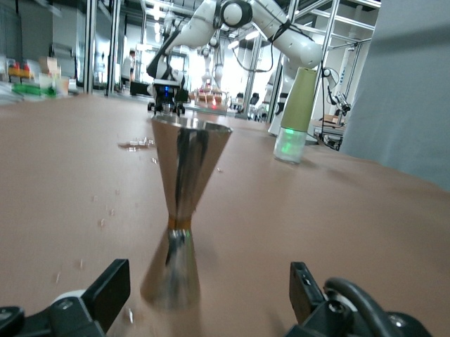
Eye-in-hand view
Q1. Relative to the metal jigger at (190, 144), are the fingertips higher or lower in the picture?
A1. lower

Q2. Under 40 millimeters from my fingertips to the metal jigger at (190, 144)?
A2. no

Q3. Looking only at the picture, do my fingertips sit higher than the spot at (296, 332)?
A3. yes

